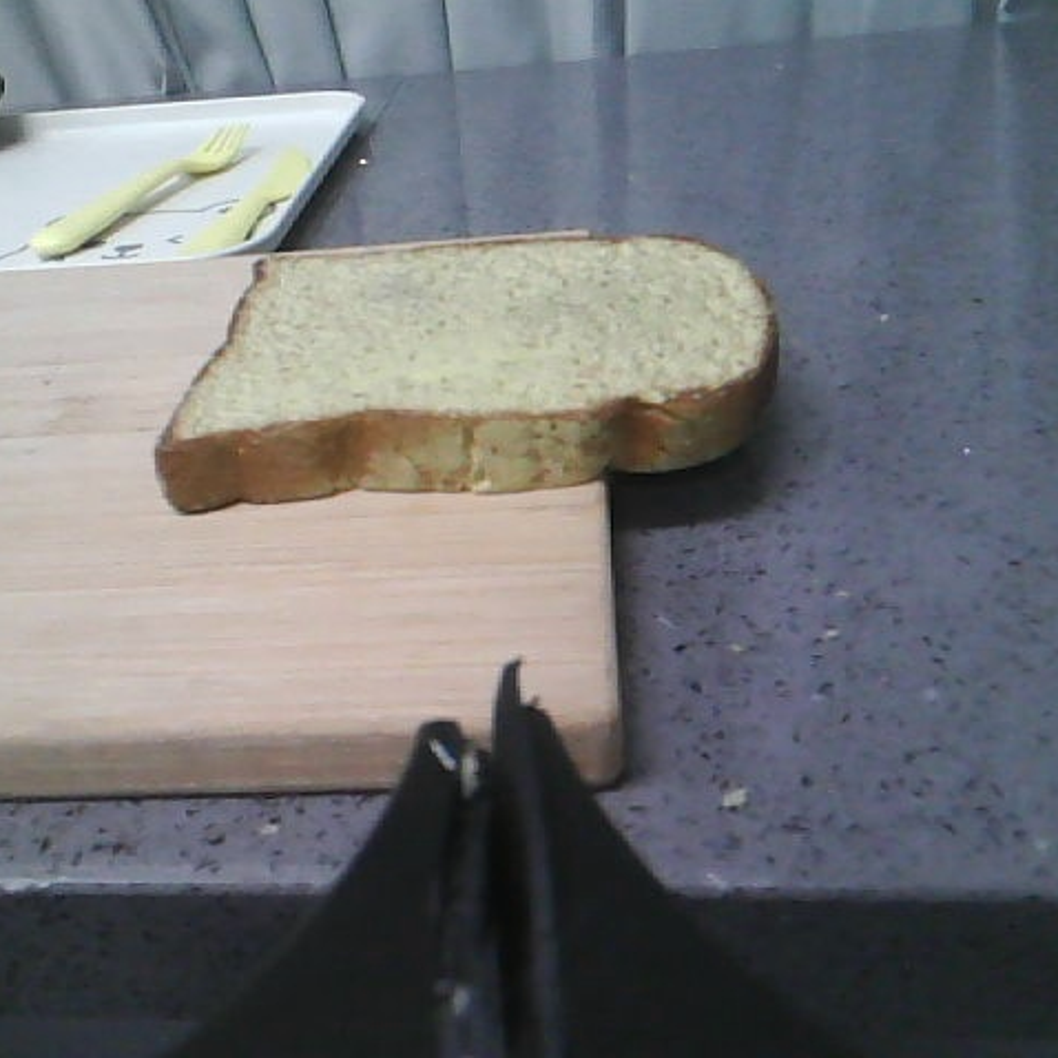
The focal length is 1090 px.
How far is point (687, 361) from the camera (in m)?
0.253
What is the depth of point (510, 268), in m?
0.316
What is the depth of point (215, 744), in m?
0.191
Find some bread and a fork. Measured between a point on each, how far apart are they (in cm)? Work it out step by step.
Bread: at (490, 366), depth ~ 26.4 cm
Fork: at (67, 233), depth ~ 45.8 cm
Gap across the image ~ 18.9 cm
Depth gap = 45.8 - 26.4 = 19.4 cm
Distance = sqrt(gap across the image**2 + depth gap**2) = sqrt(18.9**2 + 19.4**2) = 27.1 cm
